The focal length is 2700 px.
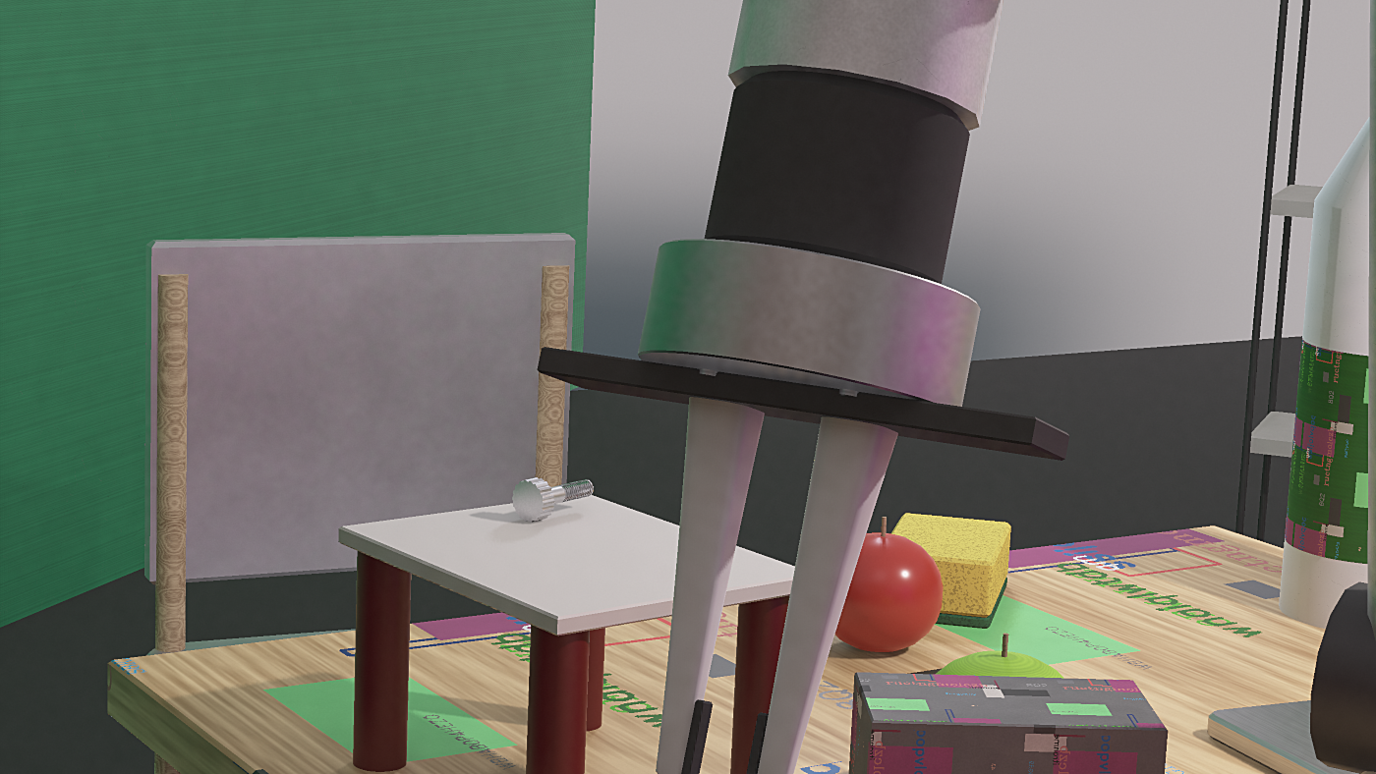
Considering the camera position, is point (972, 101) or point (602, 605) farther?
point (602, 605)

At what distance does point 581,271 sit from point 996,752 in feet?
17.095

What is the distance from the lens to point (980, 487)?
5.451 meters

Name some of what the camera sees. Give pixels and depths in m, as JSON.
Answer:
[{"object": "bolt", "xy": [544, 497], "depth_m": 1.207}]

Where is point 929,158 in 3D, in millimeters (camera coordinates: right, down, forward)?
(52, -49, 577)

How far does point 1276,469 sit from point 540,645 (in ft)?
15.905

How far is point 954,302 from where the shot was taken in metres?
0.573

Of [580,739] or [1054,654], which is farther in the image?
[1054,654]

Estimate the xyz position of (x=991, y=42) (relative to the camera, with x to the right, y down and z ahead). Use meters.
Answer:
(0.066, -0.075, 0.592)

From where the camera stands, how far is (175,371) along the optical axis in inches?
98.74

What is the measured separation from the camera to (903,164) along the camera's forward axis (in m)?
0.574

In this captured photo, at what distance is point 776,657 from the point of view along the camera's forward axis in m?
1.149

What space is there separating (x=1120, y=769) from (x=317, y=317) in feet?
5.275

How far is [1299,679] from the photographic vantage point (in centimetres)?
139.8

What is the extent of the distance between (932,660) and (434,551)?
0.347 m

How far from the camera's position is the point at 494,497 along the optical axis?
2679 millimetres

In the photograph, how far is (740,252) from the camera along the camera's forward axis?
0.564 meters
